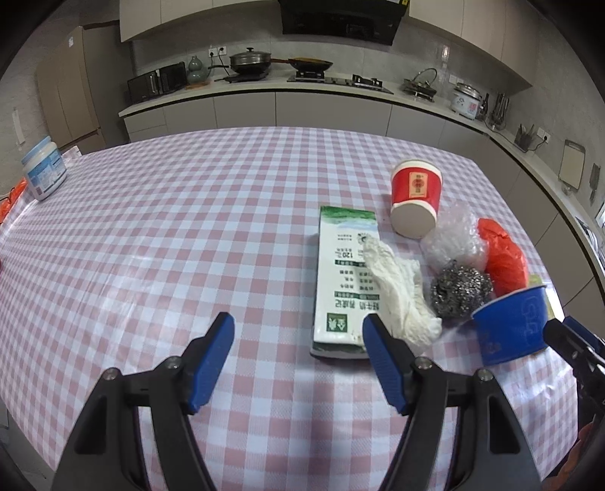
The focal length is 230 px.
### Is the point at column 323, row 213 in front of the point at column 296, row 364, as seen from the camera? Return a boolean.
false

### Give the depth of the point at column 426, row 343 relative to the camera.
12.2 centimeters

### closest to cam between the point at column 289, row 196 and the point at column 376, row 243?
the point at column 376, row 243

### i need the depth for the point at column 478, row 259
17.1 centimeters

